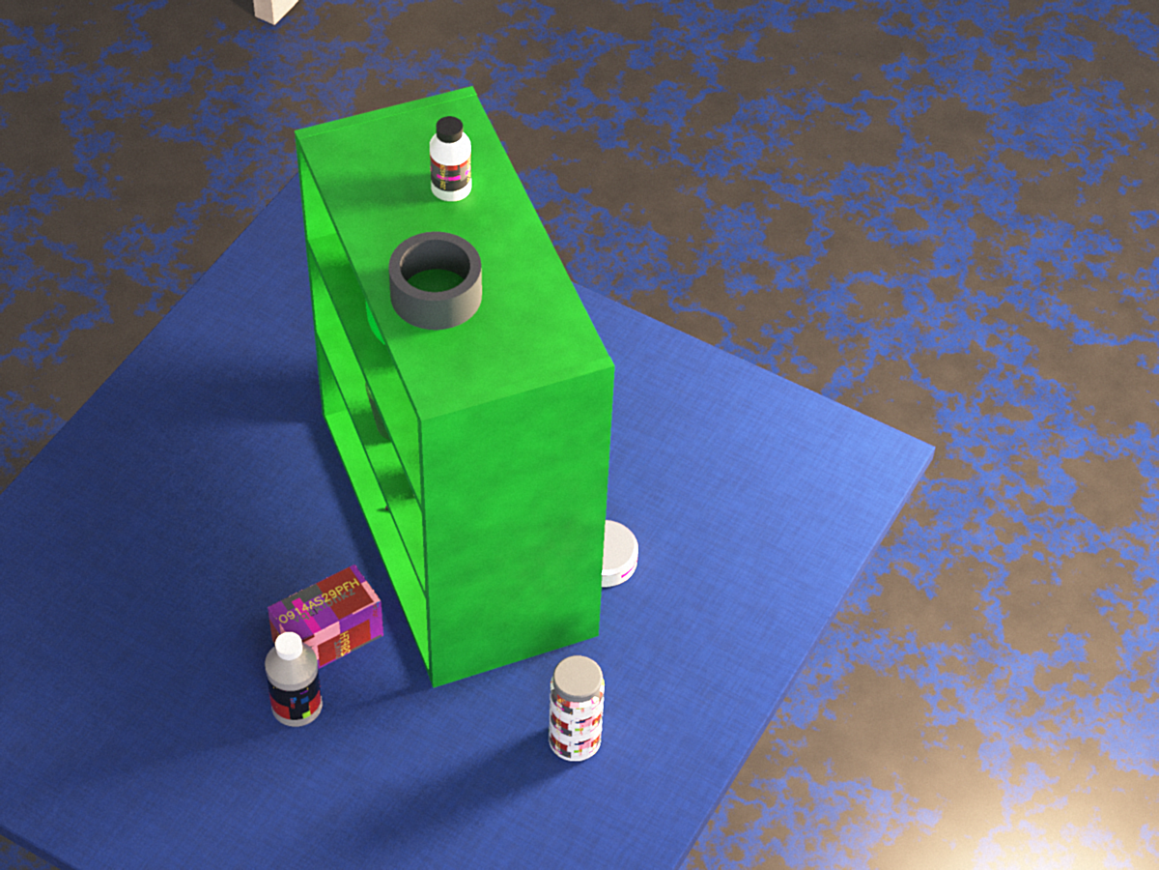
<question>Find the true width of the roll of tape. I need it in feet. Return JSON.</question>
<answer>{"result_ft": 0.3}</answer>
<question>Tell me if the jar is wider than 0.26 ft. Return JSON.</question>
<answer>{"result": false}</answer>
<question>Distance of the roll of tape from the lens (feet)? Return JSON.</question>
<answer>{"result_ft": 8.4}</answer>
